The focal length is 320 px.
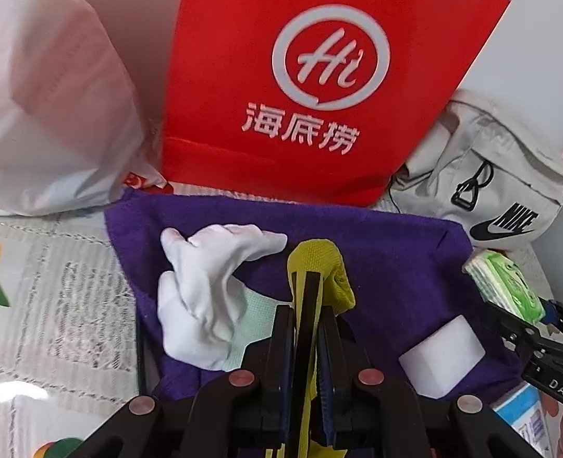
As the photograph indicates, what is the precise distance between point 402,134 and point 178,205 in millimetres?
198

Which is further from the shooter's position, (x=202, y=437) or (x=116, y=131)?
(x=116, y=131)

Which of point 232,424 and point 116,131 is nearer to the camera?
point 232,424

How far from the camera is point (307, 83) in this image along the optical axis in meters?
0.218

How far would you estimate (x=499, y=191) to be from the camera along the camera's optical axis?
31.5cm

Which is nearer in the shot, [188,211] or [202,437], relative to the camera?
[202,437]

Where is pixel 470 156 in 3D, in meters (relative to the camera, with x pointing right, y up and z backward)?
(0.208, 0.081, -0.304)

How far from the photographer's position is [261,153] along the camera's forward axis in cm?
27.1

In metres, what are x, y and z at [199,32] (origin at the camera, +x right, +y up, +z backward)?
(-0.058, 0.133, -0.184)

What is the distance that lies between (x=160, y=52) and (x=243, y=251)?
222 millimetres

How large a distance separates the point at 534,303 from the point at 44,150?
369 mm

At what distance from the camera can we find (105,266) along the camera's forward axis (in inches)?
8.80

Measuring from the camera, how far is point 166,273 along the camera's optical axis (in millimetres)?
187

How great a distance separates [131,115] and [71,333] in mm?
174

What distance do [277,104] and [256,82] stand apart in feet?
0.081

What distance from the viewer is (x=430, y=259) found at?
327 mm

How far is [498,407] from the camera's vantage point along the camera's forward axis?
185mm

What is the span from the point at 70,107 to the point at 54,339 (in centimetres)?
15.6

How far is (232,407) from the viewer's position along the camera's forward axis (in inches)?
2.55

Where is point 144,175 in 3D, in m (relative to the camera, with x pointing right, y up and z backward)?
(-0.128, 0.050, -0.277)

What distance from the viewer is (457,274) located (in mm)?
309
